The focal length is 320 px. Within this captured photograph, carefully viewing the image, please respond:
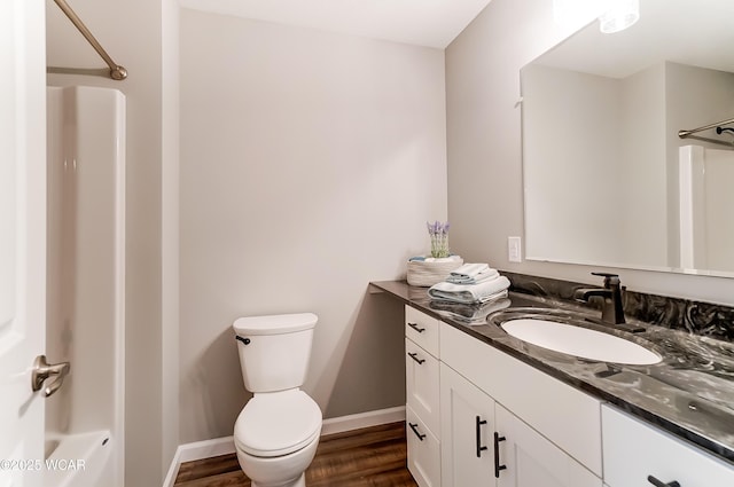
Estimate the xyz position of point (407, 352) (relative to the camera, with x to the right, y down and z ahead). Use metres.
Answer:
(0.20, 0.53, 1.53)

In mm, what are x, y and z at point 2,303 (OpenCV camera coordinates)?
(-609, 100, 528)

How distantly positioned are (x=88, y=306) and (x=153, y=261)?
277mm

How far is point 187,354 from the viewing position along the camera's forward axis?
1.70 meters

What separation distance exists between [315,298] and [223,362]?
2.00ft

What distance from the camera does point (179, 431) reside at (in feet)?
5.57

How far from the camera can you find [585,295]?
3.53 feet

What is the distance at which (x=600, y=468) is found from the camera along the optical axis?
625 mm

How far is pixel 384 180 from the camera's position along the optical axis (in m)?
2.02

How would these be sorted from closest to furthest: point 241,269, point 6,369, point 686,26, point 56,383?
point 6,369
point 56,383
point 686,26
point 241,269

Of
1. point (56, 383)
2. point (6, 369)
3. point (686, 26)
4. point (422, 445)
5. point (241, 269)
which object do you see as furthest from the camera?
point (241, 269)

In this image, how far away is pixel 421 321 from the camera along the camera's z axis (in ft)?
4.51

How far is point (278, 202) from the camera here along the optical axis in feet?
6.02

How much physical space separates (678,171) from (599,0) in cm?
72

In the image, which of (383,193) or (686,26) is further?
(383,193)

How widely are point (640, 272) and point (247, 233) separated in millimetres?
1764

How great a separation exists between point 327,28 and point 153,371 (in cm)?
205

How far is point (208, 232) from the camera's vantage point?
1722 mm

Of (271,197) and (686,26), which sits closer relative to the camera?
(686,26)

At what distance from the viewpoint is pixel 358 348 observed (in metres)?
1.98

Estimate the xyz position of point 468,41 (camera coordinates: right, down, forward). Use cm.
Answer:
(61, -122, 191)

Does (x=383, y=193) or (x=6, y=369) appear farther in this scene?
(x=383, y=193)

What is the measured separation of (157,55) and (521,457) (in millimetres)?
2035
